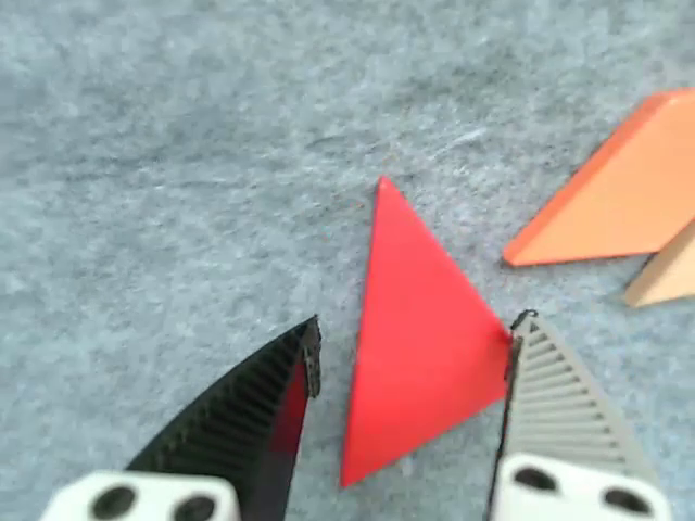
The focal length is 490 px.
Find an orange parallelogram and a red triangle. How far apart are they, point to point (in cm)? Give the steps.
Orange parallelogram: pixel (630, 190), depth ~ 10.8 cm
Red triangle: pixel (418, 338), depth ~ 12.6 cm
Offset across the image ~ 5.6 cm
Depth offset = 12.6 - 10.8 = 1.8 cm
Straight-line distance = sqrt(offset across the image**2 + depth offset**2) = sqrt(5.6**2 + 1.8**2) = 5.9 cm
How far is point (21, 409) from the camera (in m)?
0.15
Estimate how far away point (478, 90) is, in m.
0.11
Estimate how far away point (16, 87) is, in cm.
11.1
